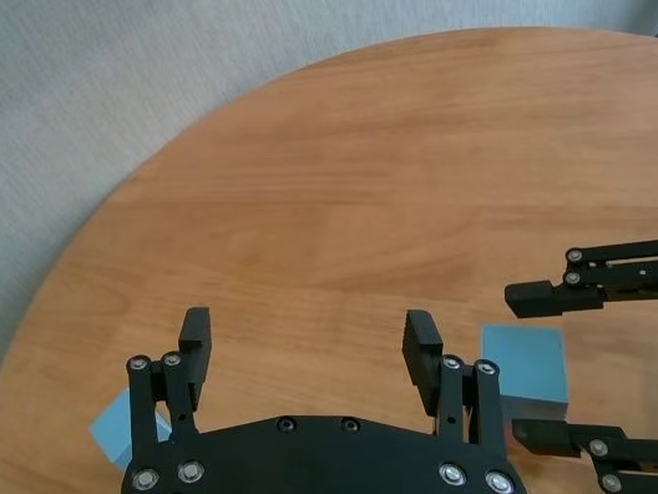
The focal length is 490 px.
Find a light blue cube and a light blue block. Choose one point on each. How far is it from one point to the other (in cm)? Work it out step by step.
Light blue cube: pixel (527, 356), depth ≈ 19.1 cm
Light blue block: pixel (110, 431), depth ≈ 26.8 cm
Gap across the image ≈ 20.1 cm
Depth gap = 26.8 - 19.1 = 7.7 cm
Total distance = √(gap across the image² + depth gap²) = √(20.1² + 7.7²) = 21.5 cm
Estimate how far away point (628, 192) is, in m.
0.293
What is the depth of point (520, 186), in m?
0.324
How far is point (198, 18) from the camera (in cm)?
49.5
